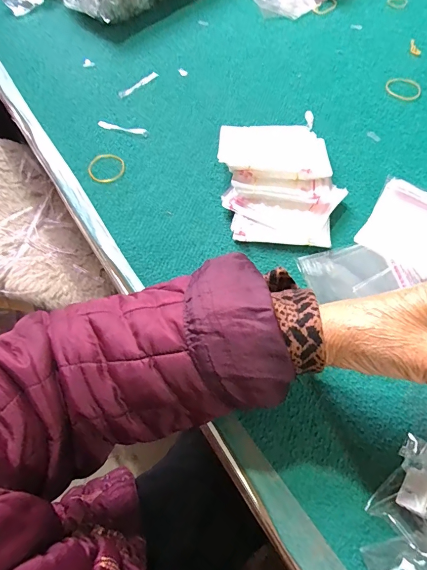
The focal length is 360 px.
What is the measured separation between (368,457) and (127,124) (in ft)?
1.449

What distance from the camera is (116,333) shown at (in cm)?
25.7

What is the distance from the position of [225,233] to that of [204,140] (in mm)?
143

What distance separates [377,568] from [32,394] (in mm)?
247

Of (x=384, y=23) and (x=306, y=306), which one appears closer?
(x=306, y=306)

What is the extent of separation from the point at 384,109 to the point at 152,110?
293 millimetres

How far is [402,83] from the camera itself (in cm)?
47.9

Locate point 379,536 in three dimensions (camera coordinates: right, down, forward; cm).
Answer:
(11.0, 16.6, 24.0)

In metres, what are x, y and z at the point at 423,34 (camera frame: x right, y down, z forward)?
(0.310, -0.370, 0.539)

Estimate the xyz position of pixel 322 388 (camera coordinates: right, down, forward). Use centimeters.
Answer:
(8.7, 8.3, 29.0)

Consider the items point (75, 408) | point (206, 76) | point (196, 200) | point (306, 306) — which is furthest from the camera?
point (206, 76)

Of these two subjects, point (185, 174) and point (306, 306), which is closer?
point (306, 306)

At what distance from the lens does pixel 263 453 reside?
26.8 cm

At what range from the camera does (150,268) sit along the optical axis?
1.154 ft

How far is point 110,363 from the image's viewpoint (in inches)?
9.97

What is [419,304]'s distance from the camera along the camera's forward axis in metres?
0.200

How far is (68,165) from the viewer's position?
417 millimetres

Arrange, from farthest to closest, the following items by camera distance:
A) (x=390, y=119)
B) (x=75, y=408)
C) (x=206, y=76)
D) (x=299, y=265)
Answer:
1. (x=206, y=76)
2. (x=390, y=119)
3. (x=299, y=265)
4. (x=75, y=408)

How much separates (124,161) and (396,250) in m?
0.309

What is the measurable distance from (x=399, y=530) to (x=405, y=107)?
45.8 centimetres

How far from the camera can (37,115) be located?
475mm

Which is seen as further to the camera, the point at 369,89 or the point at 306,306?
the point at 369,89

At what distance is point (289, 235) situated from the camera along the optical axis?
14.02 inches
